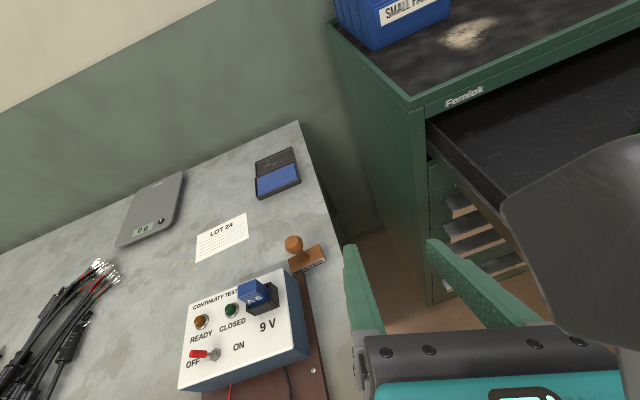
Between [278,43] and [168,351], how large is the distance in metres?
0.704

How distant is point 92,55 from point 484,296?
849 millimetres

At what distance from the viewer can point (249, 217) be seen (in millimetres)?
570

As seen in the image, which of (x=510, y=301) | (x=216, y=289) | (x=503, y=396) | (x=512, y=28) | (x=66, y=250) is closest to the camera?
(x=503, y=396)

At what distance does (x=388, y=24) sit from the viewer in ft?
1.408

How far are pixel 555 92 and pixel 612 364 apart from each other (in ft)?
1.579

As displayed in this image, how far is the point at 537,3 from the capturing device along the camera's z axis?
0.380 metres

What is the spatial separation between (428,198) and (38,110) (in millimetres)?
942

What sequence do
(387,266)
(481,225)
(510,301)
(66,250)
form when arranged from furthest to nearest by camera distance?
(387,266), (66,250), (481,225), (510,301)

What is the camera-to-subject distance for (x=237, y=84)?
0.695 metres

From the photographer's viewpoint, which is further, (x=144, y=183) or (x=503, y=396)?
(x=144, y=183)

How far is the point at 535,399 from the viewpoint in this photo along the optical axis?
0.071 m

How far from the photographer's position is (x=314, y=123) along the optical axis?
2.713 ft

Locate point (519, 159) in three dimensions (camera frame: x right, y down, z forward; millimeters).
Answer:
(274, -56, 352)

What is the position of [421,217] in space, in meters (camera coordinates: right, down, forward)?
(0.202, 0.035, 0.509)

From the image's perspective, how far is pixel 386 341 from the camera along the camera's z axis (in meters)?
0.096

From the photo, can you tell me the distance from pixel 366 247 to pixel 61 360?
3.592 feet

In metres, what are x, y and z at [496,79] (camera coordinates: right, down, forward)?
(0.225, -0.154, 0.326)

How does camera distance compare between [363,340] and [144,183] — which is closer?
[363,340]

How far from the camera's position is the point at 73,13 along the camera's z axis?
0.532 m

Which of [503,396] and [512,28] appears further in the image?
[512,28]

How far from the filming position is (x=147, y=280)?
0.554 metres

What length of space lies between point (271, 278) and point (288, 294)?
36mm
